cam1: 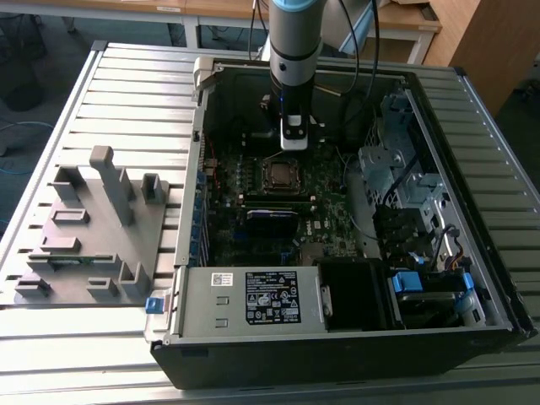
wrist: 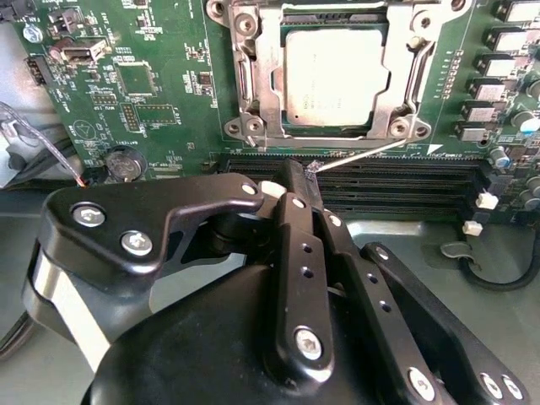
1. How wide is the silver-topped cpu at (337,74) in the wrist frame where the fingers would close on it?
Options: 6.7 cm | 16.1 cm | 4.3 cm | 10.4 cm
4.3 cm
